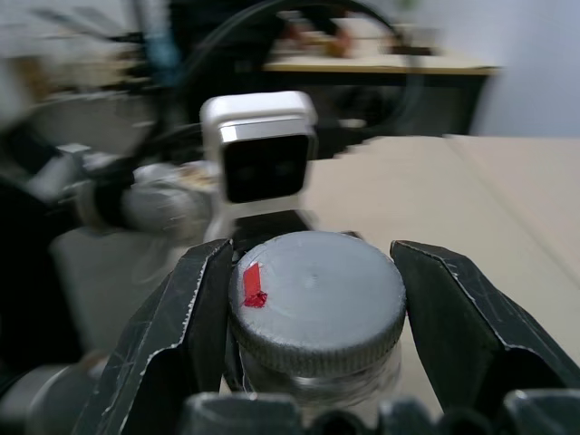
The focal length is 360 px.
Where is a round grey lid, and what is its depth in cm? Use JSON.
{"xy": [327, 314], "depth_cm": 8.1}
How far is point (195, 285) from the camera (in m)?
0.069
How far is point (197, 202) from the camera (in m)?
0.283
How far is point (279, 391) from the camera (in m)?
0.085
